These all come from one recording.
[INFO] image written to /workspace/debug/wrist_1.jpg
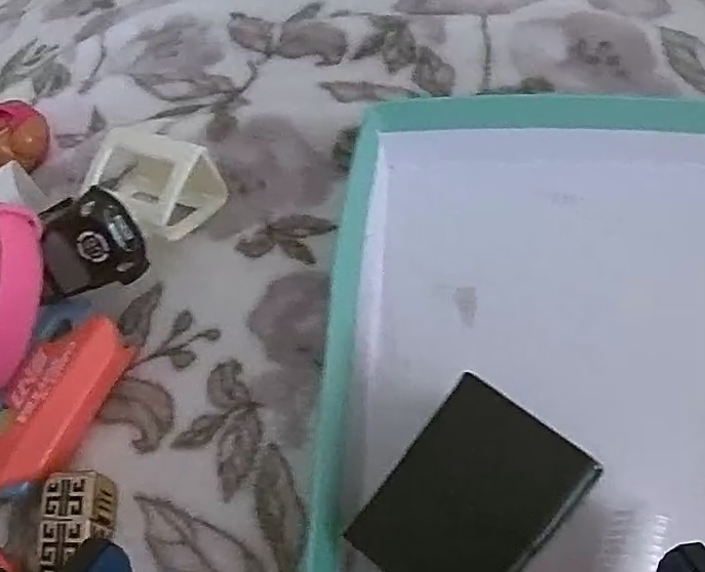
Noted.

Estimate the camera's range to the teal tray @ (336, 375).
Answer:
Approx. 16.6 cm.
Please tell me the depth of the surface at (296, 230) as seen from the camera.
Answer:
Approx. 23.0 cm.
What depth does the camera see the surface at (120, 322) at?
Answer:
Approx. 22.3 cm.
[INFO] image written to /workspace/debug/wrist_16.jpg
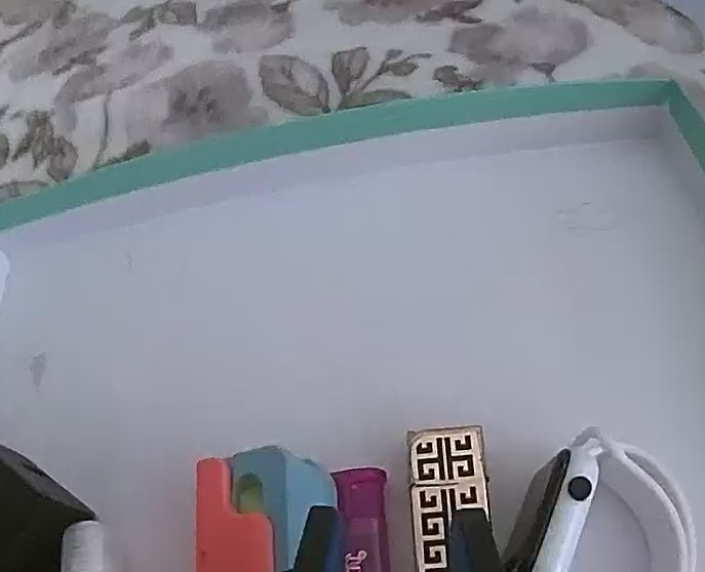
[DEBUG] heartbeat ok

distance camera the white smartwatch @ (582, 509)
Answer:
Approx. 13.0 cm.
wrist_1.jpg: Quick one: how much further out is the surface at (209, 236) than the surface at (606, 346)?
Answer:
Approx. 5.8 cm.
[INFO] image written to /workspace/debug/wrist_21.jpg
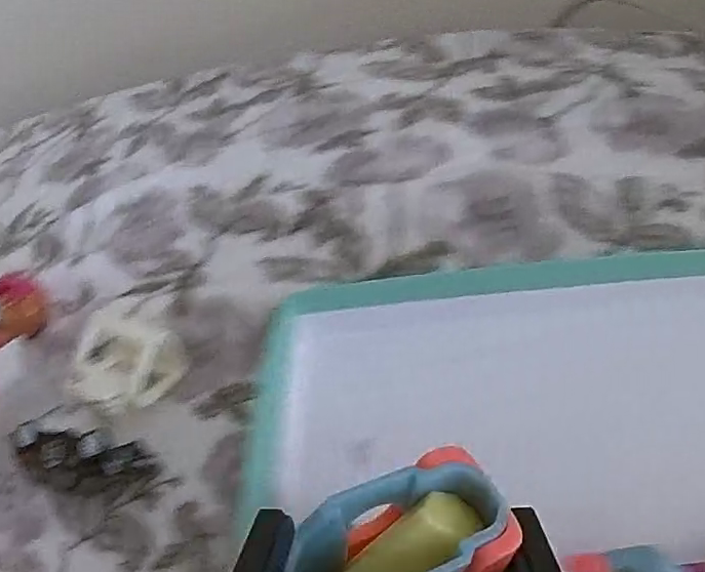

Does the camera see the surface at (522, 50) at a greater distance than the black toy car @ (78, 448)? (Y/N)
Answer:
Y.
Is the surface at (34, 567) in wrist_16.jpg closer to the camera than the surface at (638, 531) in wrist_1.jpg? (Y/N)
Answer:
N.
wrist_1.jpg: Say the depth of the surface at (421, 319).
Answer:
Approx. 19.7 cm.
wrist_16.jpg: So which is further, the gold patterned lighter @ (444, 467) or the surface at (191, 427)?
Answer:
The surface at (191, 427).
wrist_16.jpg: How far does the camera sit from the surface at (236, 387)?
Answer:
Approx. 20.0 cm.
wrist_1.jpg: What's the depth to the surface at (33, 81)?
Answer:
Approx. 33.1 cm.
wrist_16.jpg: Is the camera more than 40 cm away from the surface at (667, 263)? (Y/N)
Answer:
N.
